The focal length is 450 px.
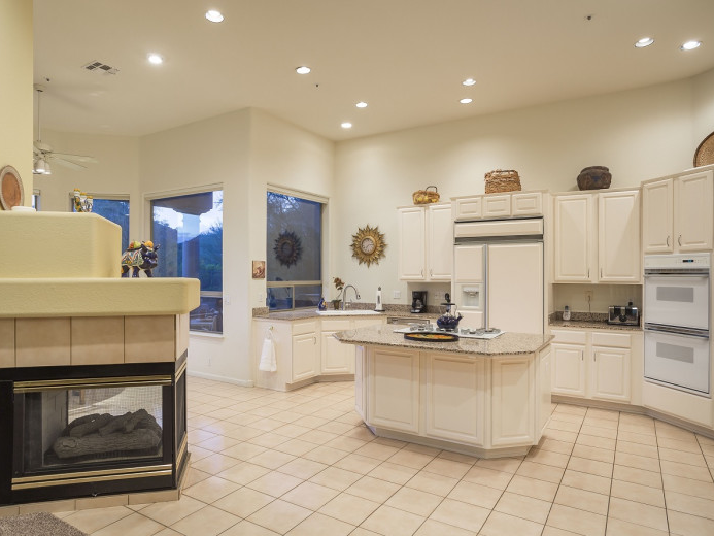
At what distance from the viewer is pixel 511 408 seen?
3311mm

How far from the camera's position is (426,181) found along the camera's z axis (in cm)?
628

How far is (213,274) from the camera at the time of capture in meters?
6.00

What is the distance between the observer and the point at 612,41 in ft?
13.2

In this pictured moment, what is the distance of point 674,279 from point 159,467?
14.6 ft

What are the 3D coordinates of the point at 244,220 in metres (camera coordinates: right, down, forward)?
(-1.38, -0.58, 5.48)

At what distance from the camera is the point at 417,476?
3080mm

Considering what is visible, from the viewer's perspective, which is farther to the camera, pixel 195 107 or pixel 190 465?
pixel 195 107

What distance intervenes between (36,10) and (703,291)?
5.81m

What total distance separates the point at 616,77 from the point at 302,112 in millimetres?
3511

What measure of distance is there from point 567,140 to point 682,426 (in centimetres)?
321

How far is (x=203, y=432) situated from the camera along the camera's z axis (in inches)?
154

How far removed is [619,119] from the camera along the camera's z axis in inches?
202

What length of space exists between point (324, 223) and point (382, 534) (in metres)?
4.99

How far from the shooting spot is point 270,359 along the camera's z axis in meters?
5.21

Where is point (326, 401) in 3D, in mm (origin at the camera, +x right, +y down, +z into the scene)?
(-341, 1452, 4910)

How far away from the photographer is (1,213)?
2.50 metres

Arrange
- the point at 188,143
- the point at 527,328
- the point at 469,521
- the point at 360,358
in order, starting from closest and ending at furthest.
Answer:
the point at 469,521 → the point at 360,358 → the point at 527,328 → the point at 188,143

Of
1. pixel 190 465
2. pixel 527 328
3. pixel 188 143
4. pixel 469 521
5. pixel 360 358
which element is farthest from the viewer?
pixel 188 143

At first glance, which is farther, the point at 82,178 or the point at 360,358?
the point at 82,178

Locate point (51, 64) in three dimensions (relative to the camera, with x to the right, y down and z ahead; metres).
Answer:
(-2.94, -1.96, 4.26)

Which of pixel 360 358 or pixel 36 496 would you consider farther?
pixel 360 358

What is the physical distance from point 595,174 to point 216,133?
4.48 m
